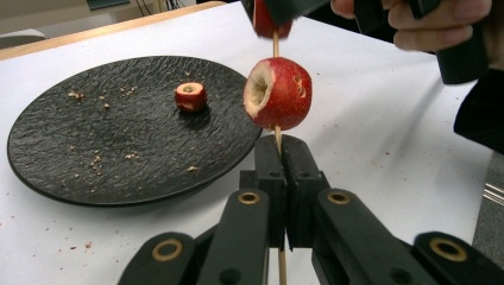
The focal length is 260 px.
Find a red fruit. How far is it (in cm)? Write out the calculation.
Location: (277, 93)
Opposite edges: (274, 129), (281, 58)
Size in pixels = √((281 - 274)² + (129 - 58)²) = 71 px
Actual size ≈ 2.6 cm
Distance from the camera = focal length · actual size / size in pixels = 260 · 2.6 / 71 = 9.5 cm
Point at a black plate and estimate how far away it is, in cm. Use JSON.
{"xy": [132, 152], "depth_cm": 20.9}
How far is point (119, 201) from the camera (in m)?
0.160
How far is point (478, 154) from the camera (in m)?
0.241
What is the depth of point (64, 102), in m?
0.240
